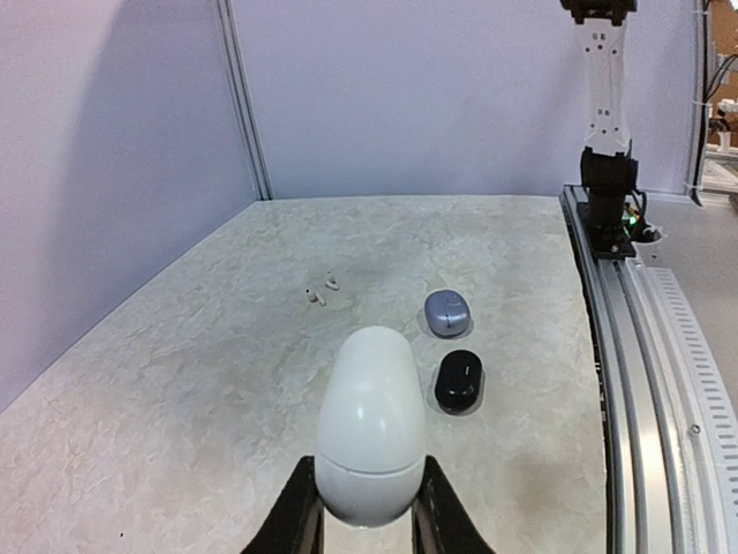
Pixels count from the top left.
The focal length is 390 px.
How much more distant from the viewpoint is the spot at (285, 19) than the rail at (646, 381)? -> 0.453 m
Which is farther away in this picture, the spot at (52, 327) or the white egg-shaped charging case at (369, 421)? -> The spot at (52, 327)
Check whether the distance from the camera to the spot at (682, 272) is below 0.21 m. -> No
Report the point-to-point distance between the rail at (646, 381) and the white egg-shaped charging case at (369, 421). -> 0.352 m
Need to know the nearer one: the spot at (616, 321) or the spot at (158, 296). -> The spot at (616, 321)
